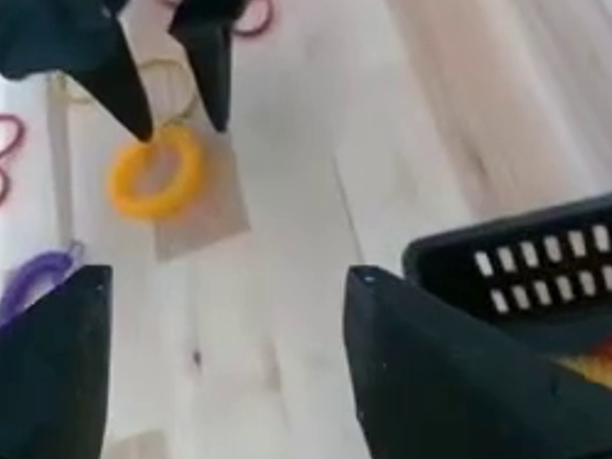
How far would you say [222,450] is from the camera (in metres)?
0.32

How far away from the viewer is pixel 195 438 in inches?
12.66

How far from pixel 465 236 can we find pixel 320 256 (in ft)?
0.29

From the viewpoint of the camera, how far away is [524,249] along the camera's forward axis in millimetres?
264

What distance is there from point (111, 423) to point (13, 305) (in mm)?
87

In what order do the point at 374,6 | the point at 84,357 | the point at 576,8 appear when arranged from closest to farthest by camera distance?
the point at 84,357 < the point at 576,8 < the point at 374,6

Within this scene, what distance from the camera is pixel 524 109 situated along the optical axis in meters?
0.33

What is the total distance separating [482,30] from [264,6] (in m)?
0.11

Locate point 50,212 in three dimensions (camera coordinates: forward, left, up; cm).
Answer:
(39.8, 13.2, 0.8)

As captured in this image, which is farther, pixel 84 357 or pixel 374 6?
pixel 374 6

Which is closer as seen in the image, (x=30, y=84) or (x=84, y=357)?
(x=84, y=357)

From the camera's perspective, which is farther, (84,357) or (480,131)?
(480,131)

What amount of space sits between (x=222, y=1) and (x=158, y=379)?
0.520ft

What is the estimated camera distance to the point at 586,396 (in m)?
0.07

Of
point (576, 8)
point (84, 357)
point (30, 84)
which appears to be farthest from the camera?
point (30, 84)

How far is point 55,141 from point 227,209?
0.398ft

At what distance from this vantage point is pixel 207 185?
37.1 centimetres

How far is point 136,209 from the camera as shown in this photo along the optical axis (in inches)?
14.69

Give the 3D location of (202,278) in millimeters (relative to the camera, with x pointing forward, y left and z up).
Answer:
(351, 46, -21)

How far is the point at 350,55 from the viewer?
0.37 metres

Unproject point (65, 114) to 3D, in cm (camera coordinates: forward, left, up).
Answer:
(42.5, 13.4, 6.4)

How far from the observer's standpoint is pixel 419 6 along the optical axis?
37.2 cm

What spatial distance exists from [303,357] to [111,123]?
169 millimetres
